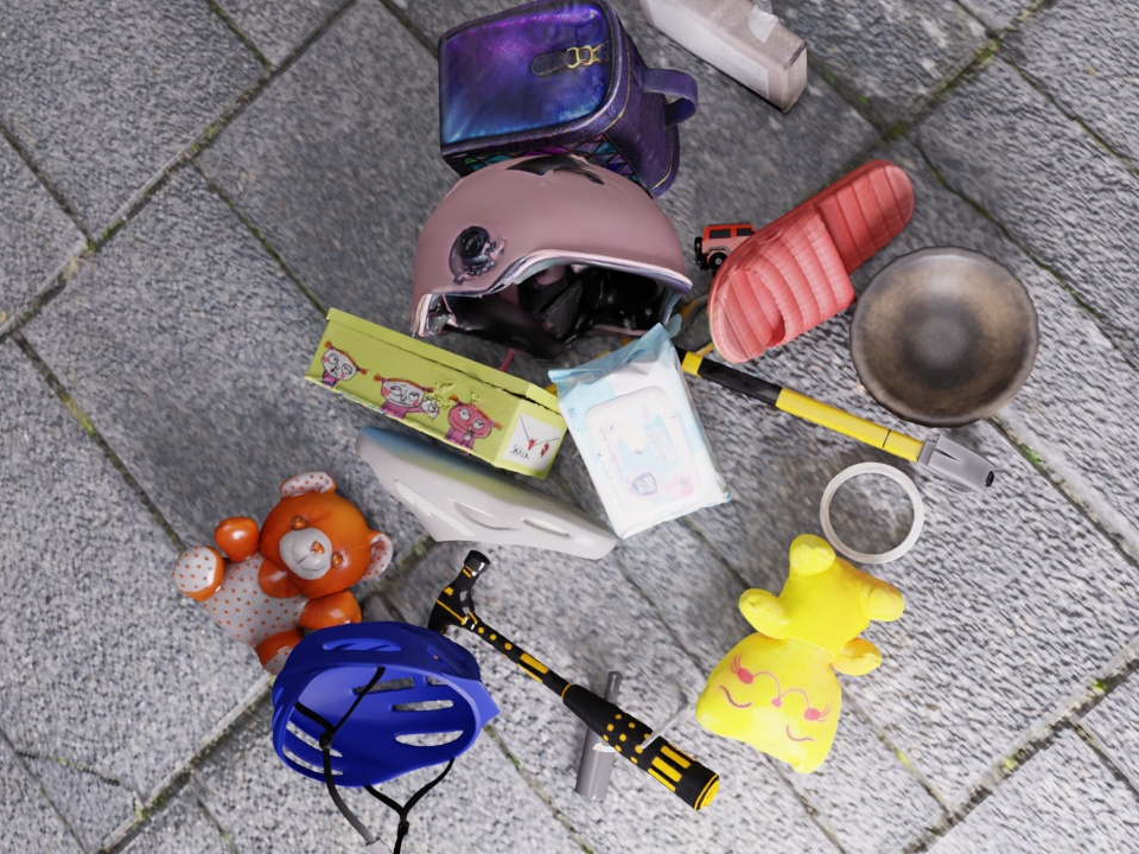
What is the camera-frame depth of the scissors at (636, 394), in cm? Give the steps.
Edge pixels: (701, 297), (701, 491)
Real size across the line of sight ~ 18.7 cm
Apparent size = 491 - 297 = 194 px
Focal length ~ 1090 px
Distance = focal length * real size / apparent size = 1090 * 18.7 / 194 = 105.1 cm
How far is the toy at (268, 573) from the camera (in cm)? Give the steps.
Edge pixels: (225, 631), (354, 505)
Real size across the line of sight ~ 17.2 cm
Apparent size = sqrt((354 - 225)**2 + (631 - 505)**2) = 180 px
Distance = focal length * real size / apparent size = 1090 * 17.2 / 180 = 104.2 cm
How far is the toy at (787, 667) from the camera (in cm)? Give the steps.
Edge pixels: (826, 540), (727, 738)
Real size across the line of sight ~ 19.5 cm
Apparent size = sqrt((826 - 727)**2 + (738 - 540)**2) = 221 px
Distance = focal length * real size / apparent size = 1090 * 19.5 / 221 = 96.2 cm
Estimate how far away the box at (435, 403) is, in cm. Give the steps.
Edge pixels: (316, 346), (561, 442)
Real size across the line of sight ~ 24.4 cm
Apparent size = sqrt((561 - 316)**2 + (442 - 346)**2) = 263 px
Distance = focal length * real size / apparent size = 1090 * 24.4 / 263 = 101.1 cm
